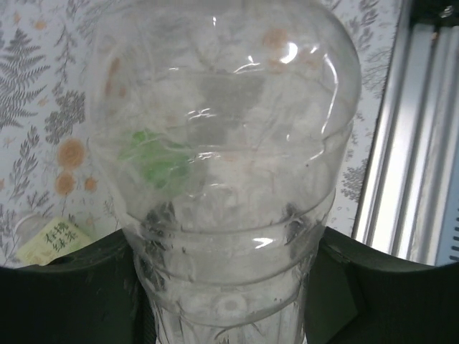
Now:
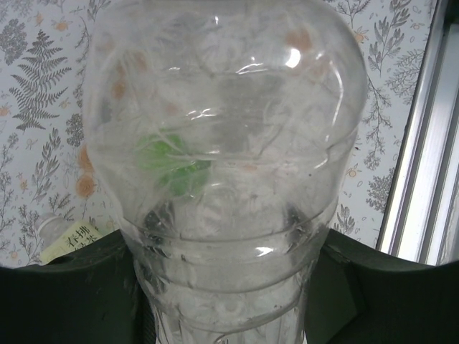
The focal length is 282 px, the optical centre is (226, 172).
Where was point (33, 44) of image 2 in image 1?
[10, 42]
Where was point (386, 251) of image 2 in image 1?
[361, 240]
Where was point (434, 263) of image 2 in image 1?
[405, 251]
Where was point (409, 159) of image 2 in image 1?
[381, 149]
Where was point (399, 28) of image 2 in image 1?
[368, 27]
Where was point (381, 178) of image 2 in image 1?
[354, 168]
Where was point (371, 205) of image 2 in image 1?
[345, 195]
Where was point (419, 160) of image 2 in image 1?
[390, 151]
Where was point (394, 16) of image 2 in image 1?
[363, 16]
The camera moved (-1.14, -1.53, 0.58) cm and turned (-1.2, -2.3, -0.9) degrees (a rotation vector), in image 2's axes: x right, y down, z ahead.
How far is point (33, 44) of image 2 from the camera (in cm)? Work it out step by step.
In image 1: (10, 42)
Lens distortion: small
Without the rotation = (10, 42) rotated by (1.2, 2.3, 0.9) degrees = (27, 35)
Shift in y = 35 - 44 = -9 px, too small to triangulate
Depth ~ 42.7 cm
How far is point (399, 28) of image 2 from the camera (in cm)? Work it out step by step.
In image 1: (368, 27)
Lens distortion: small
Without the rotation = (368, 27) rotated by (1.2, 2.3, 0.9) degrees = (387, 19)
Shift in x = 387 - 399 = -12 px
Pixels from centre = 387 - 226 = 161 px
Depth = (focal length * move right - pixels from centre * move ahead) / shift = (282 * (-1.14) - 161 * 0.58) / (-12) = (-321.48 - 93.38) / (-12) = -414.86 / (-12) = 34.6 cm
